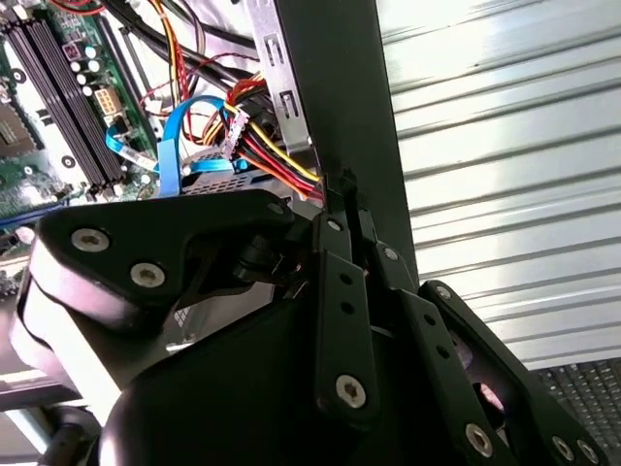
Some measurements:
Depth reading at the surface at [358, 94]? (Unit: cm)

Roughly 15.8 centimeters.

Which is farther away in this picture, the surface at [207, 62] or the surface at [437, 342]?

The surface at [207, 62].

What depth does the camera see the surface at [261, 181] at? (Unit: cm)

Roughly 23.7 centimeters.

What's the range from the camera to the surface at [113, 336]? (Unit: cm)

Roughly 7.2 centimeters.

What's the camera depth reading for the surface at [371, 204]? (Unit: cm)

Roughly 18.4 centimeters.

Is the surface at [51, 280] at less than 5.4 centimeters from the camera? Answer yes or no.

No.

